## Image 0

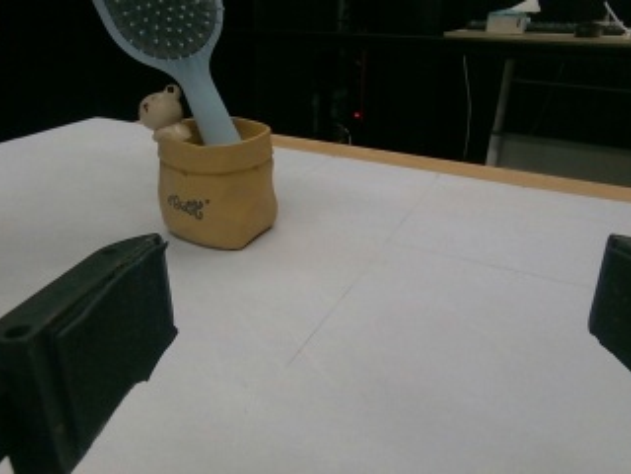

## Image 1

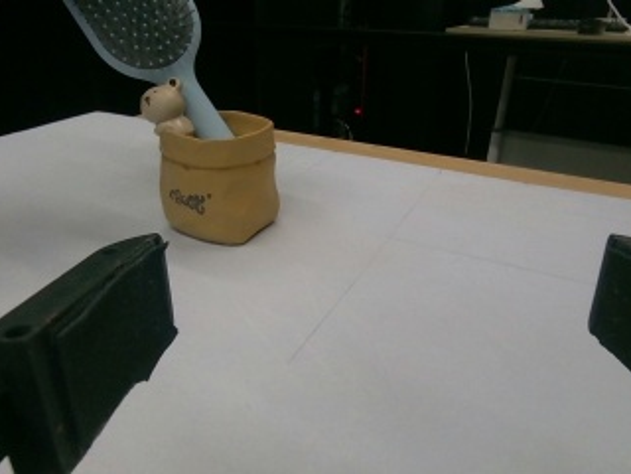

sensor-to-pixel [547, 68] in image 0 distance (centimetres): 143.3
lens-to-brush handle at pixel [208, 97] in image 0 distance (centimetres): 28.7
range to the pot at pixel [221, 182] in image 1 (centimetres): 28.1
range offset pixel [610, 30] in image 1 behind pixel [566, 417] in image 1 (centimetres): 93.0
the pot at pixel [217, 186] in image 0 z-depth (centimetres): 28.3
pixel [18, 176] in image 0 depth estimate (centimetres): 44.7
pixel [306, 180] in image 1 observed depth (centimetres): 40.9
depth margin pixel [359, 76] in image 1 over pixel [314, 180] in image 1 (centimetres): 156.1
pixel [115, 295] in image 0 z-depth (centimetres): 7.0
